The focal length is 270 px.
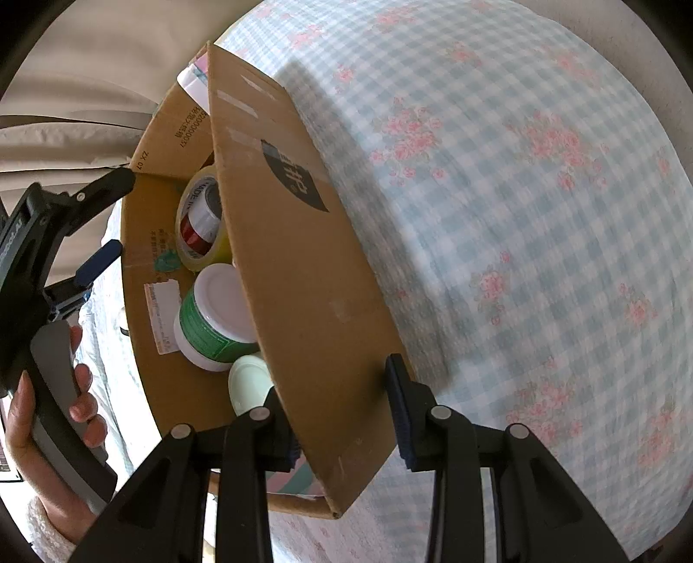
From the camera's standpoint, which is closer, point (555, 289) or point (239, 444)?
point (239, 444)

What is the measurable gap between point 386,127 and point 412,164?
0.06 meters

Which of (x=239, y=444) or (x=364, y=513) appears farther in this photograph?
(x=364, y=513)

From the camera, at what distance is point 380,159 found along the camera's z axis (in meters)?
0.25

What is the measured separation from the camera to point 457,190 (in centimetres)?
21.6

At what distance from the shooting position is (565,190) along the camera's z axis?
0.17 meters

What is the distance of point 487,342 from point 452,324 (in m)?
0.04

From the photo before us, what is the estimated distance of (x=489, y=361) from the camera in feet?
0.68

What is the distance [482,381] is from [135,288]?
0.34 meters

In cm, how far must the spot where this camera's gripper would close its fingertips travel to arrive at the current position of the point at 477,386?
15.2

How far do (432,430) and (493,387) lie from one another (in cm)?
17.2

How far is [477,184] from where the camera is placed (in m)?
0.21

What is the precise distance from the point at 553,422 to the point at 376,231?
0.853ft

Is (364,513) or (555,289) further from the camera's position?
(364,513)

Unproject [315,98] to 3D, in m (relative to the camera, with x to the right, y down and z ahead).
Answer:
(-0.041, -0.261, 0.291)

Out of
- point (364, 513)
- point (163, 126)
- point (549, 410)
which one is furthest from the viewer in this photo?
point (364, 513)

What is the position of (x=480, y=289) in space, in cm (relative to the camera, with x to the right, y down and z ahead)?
(11.6, -0.2, 21.1)

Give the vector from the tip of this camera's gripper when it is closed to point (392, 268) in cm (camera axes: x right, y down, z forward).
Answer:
(4.3, -5.9, 12.1)

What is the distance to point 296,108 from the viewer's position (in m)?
0.30

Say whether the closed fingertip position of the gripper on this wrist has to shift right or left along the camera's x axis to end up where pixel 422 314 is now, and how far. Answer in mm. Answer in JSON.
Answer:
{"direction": "right", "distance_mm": 69}

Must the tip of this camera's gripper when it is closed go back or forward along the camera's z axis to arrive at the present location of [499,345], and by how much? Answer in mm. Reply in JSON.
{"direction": "forward", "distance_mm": 74}

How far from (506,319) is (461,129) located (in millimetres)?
185

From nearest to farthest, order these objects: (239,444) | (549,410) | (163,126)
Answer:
(239,444) < (549,410) < (163,126)

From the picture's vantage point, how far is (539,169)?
178 millimetres

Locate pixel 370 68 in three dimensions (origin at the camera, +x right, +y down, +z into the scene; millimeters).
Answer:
(31, -285, 250)

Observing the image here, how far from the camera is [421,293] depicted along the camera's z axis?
0.779 ft

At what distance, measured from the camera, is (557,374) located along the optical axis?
0.574ft
